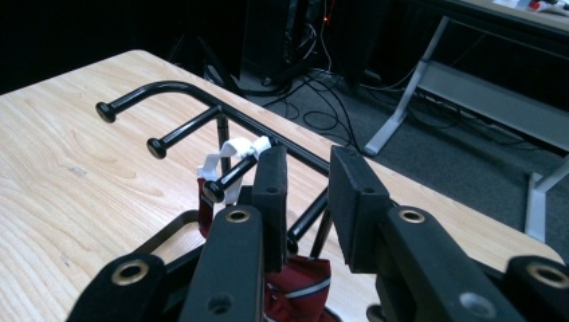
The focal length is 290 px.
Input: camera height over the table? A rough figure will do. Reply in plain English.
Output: It's 299 mm up.
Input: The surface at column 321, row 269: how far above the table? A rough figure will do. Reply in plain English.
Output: It's 98 mm up.
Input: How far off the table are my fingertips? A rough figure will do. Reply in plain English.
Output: The tips are 217 mm up.
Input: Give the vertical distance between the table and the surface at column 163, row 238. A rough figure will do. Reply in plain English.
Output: Its height is 17 mm.
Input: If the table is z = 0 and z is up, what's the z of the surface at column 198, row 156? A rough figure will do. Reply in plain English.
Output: It's 0 mm up.
